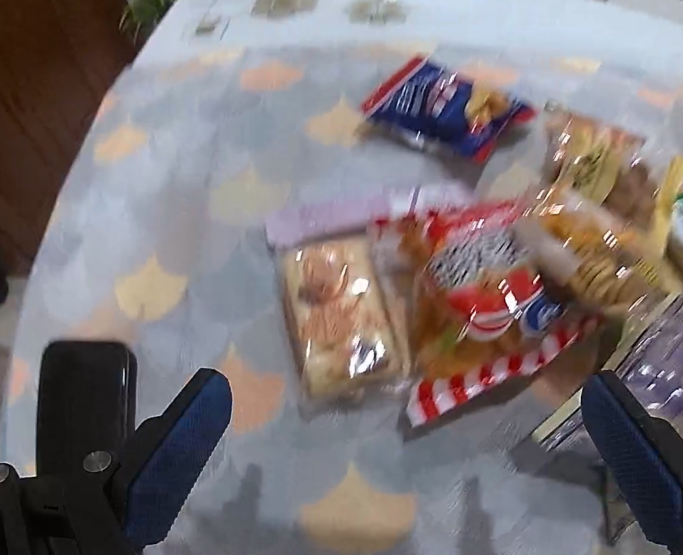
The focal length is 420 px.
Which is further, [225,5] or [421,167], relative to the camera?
[225,5]

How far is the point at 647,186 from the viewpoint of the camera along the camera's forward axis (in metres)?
0.192

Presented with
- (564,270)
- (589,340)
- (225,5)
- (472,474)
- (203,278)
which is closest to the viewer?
(564,270)

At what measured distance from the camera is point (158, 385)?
0.221 meters

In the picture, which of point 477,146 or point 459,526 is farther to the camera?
point 477,146

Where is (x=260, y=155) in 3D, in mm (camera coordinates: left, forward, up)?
(60, 289, 86)

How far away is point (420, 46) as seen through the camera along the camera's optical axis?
358mm

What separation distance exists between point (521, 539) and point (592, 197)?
0.642ft

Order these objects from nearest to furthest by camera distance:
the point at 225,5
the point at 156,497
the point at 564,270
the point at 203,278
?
1. the point at 156,497
2. the point at 564,270
3. the point at 203,278
4. the point at 225,5

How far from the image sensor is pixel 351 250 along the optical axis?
0.709ft

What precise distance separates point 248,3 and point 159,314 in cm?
40.3

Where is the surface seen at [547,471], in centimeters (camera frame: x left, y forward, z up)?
(-10.5, 18.6, -10.6)

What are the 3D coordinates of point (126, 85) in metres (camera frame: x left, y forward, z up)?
(0.223, 0.348, 0.184)

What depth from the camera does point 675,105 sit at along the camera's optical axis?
307mm

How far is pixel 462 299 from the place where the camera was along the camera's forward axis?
0.589ft

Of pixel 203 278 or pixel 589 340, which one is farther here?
pixel 203 278

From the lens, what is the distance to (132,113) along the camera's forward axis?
324mm

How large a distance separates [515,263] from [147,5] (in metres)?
1.825

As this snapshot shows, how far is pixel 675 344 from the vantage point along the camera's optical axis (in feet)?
0.505

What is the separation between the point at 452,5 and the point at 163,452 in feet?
1.676

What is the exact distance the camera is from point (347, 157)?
0.284m

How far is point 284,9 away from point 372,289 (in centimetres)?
38.4

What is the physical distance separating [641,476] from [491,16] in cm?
49.2
